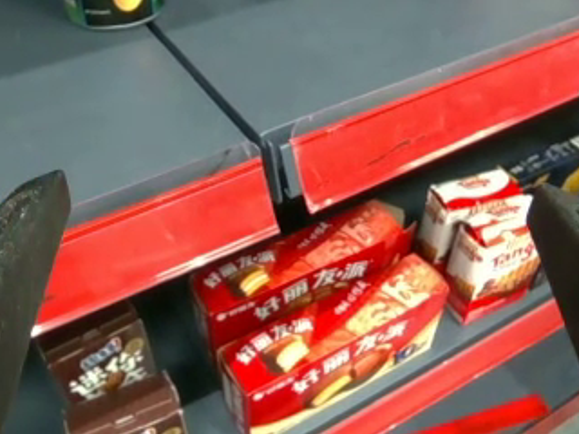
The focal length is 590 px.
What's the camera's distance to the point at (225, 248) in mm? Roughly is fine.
301 millimeters
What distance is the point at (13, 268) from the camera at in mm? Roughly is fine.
97 millimeters
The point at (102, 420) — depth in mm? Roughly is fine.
469 millimeters
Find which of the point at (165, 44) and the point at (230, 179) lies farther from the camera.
The point at (165, 44)
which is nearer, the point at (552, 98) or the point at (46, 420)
The point at (552, 98)
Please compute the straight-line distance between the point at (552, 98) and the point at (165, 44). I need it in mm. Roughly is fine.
249 millimeters
